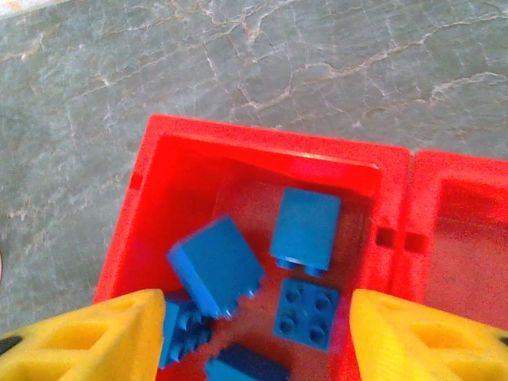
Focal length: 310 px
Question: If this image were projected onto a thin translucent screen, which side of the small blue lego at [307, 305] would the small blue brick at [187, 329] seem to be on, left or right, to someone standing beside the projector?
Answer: Left

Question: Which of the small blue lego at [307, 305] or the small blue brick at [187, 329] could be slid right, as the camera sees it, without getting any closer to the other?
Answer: The small blue lego

